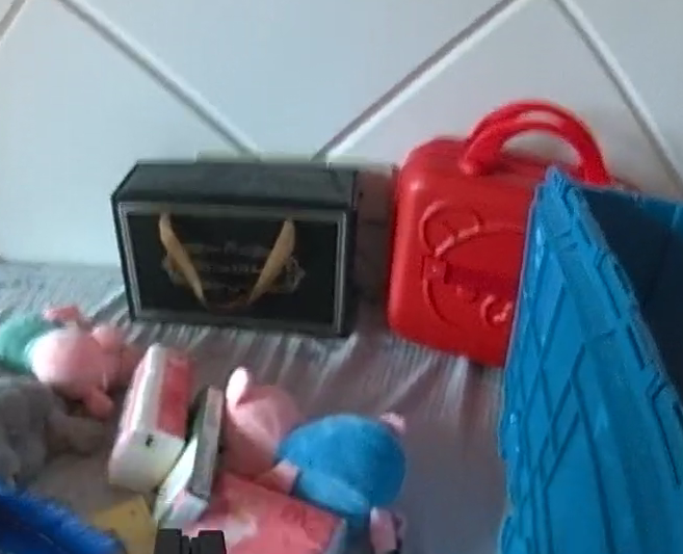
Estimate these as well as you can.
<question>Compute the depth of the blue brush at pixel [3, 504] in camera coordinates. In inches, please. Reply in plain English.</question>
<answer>Roughly 18.8 inches.</answer>
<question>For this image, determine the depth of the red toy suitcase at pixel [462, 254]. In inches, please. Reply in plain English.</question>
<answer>The camera is 26.7 inches from the red toy suitcase at pixel [462, 254].</answer>
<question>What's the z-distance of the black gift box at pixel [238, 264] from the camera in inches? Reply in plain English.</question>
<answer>It's about 28.9 inches away.</answer>
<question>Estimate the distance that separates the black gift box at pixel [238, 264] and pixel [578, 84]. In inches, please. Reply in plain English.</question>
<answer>That's roughly 18.4 inches.</answer>
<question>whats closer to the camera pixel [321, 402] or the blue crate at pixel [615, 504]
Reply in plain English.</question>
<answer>The blue crate at pixel [615, 504] is closest.</answer>
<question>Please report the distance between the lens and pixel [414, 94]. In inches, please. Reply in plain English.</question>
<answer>Depth: 29.6 inches.</answer>
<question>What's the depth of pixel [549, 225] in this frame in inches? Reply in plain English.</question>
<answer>Roughly 18.0 inches from the viewpoint.</answer>
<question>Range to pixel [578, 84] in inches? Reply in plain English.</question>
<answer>Close to 28.4 inches.</answer>
